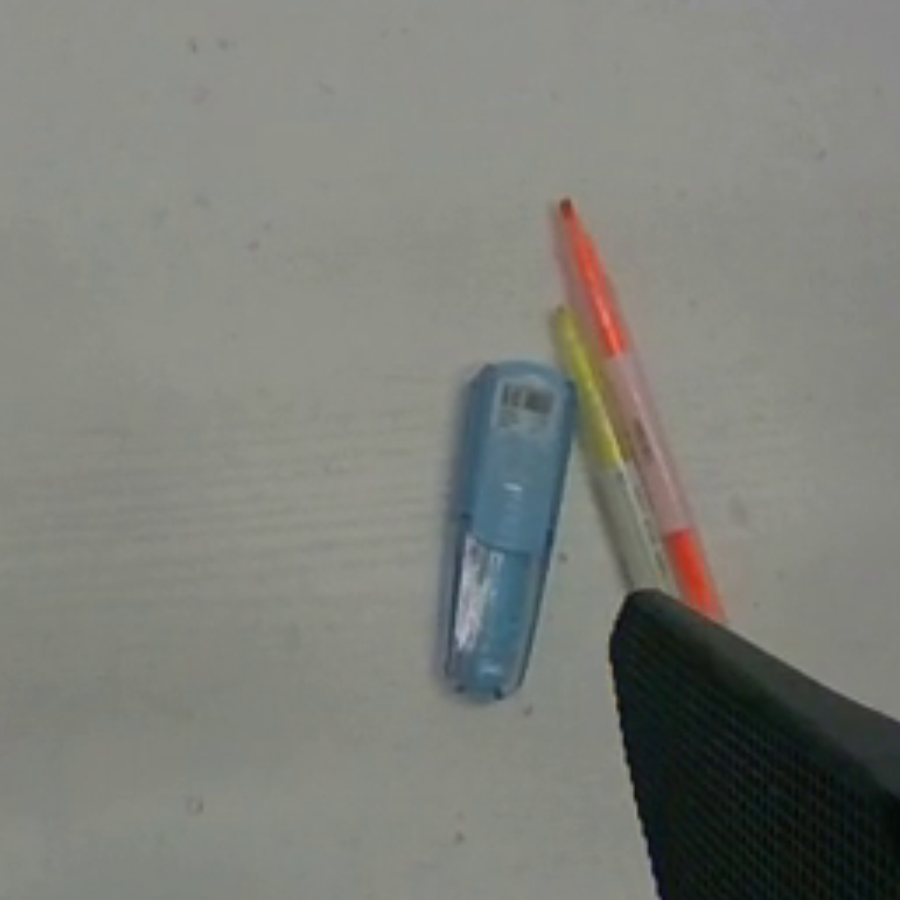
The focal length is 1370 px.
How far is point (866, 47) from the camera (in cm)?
38.8
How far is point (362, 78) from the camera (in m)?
0.37
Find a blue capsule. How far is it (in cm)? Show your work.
Location: (506, 527)
Edge pixels: (488, 700), (525, 362)
Size in the image = sqrt((525 - 488)^2 + (700 - 362)^2) = 340 px
True size: about 8.5 cm
Distance = focal length * true size / size in the image = 1370 * 8.5 / 340 = 34.2 cm
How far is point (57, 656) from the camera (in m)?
0.34
